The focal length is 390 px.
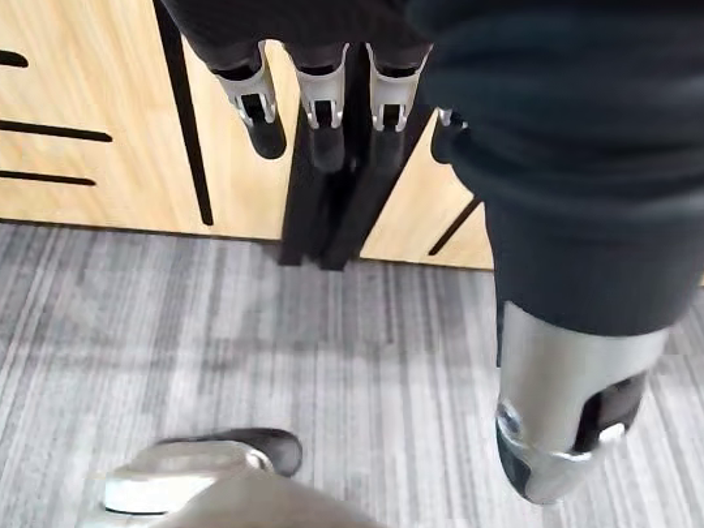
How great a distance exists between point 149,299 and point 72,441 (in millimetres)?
231

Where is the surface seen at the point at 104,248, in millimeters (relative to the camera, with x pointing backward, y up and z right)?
(-707, 29, -437)

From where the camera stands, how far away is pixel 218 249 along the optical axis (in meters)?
0.739

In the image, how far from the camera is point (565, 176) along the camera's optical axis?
0.164 feet

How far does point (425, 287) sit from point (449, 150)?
0.730 m

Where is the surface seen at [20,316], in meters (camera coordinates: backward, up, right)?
(-0.644, -0.083, -0.531)

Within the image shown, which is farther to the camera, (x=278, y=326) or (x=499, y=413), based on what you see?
(x=278, y=326)

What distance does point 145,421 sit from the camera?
1.997 ft

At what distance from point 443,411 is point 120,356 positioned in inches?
21.75

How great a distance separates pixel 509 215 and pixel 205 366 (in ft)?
2.221

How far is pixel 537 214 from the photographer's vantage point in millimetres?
54

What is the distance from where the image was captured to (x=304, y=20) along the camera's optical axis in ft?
0.238

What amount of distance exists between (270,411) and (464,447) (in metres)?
0.343

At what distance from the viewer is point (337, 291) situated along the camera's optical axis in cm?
74.9

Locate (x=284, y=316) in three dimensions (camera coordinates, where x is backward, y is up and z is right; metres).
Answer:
(-0.713, -0.093, -0.122)

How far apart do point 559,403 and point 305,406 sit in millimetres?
633

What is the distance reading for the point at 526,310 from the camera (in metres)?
0.067

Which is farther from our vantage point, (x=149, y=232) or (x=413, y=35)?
(x=149, y=232)

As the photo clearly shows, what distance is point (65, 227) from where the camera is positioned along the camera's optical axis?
2.317ft

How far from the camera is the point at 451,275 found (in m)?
0.805
